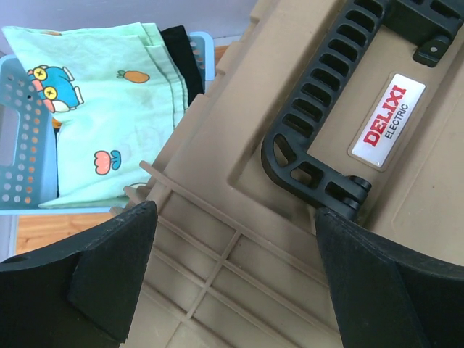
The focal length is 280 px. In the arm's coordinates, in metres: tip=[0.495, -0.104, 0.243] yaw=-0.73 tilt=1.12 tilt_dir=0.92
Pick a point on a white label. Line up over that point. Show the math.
White label: pixel (386, 125)
Going straight down, the gripper lands at: (238, 214)
Gap right in the picture: about 0.091 m
Gap up in the picture: about 0.059 m
Picture right, in the arm's axes = (cos(yaw), sin(yaw)) = (cos(-0.73), sin(-0.73)) = (0.745, -0.667)
Picture up, in the arm's axes = (-sin(yaw), cos(yaw)) = (0.667, 0.745)
Move = gap right * picture right + gap up * picture up = 0.091 * (0.745, -0.667) + 0.059 * (0.667, 0.745) = (0.107, -0.017) m
New position = tip + move = (0.495, -0.104) + (0.107, -0.017) = (0.602, -0.121) m
Length of the move = sqrt(0.107^2 + (-0.017)^2) = 0.108 m
Lined up already (within 0.02 m)? 0.108 >= 0.02, so no
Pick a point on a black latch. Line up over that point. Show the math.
Black latch: pixel (429, 23)
Going straight down, the gripper lands at: (238, 214)
Gap right in the picture: about 0.116 m
Gap up in the picture: about 0.117 m
Picture right, in the arm's axes = (cos(yaw), sin(yaw)) = (cos(-0.73), sin(-0.73)) = (0.745, -0.667)
Picture up, in the arm's axes = (-sin(yaw), cos(yaw)) = (0.667, 0.745)
Move = gap right * picture right + gap up * picture up = 0.116 * (0.745, -0.667) + 0.117 * (0.667, 0.745) = (0.164, 0.010) m
New position = tip + move = (0.495, -0.104) + (0.164, 0.010) = (0.659, -0.094) m
Length of the move = sqrt(0.164^2 + 0.010^2) = 0.164 m
Lined up already (within 0.02 m)? 0.164 >= 0.02, so no
